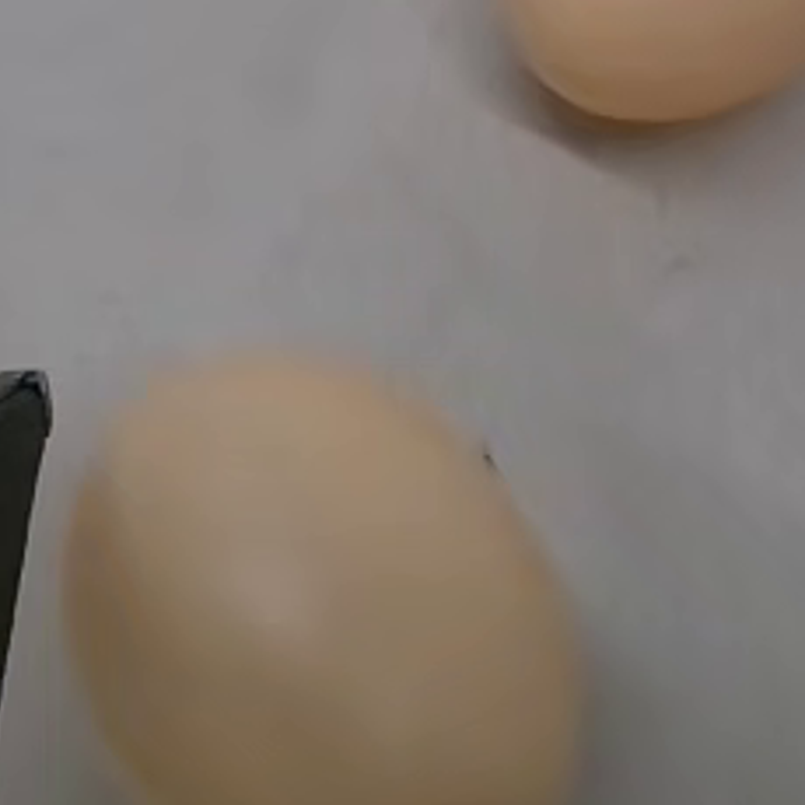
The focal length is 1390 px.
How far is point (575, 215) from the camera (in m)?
0.162
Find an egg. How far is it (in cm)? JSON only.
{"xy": [320, 638], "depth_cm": 10.1}
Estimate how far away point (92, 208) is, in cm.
15.4
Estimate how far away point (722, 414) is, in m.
0.152
